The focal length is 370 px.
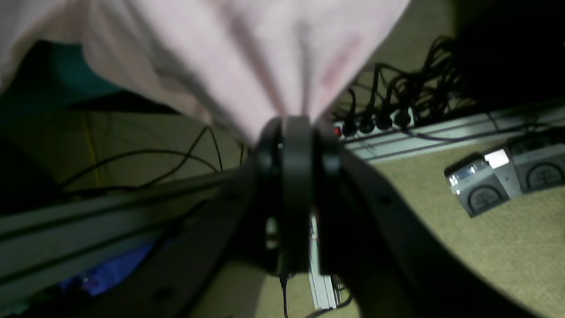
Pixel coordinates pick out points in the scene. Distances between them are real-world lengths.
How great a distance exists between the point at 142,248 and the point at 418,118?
25.37 inches

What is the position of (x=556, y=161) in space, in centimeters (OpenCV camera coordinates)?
(55.7, 0.5, 70.1)

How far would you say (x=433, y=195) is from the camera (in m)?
0.815

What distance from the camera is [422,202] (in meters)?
0.826

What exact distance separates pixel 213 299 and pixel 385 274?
0.032 m

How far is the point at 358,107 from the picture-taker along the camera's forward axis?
2.794 ft

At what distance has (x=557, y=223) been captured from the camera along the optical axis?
730mm

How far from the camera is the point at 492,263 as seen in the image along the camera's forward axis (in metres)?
0.778

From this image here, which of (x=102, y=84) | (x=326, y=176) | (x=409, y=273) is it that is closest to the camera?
(x=409, y=273)

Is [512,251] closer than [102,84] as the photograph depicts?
No

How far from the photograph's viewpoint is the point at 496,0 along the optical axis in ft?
2.372

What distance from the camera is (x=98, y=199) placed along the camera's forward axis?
341 millimetres

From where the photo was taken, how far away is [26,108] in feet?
0.949

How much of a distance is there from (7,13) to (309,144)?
226 mm

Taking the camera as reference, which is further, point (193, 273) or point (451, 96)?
point (451, 96)

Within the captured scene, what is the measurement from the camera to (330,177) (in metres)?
0.091

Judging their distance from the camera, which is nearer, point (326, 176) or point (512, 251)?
point (326, 176)

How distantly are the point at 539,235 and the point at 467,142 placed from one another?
25.3 cm

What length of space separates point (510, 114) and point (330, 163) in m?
0.784

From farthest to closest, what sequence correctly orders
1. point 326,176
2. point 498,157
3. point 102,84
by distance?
point 498,157
point 102,84
point 326,176

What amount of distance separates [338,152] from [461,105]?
2.549ft

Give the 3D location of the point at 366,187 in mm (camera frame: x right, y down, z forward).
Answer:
(19, 7, 82)

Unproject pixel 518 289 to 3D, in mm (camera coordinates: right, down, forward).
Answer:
(519, 288, 762)
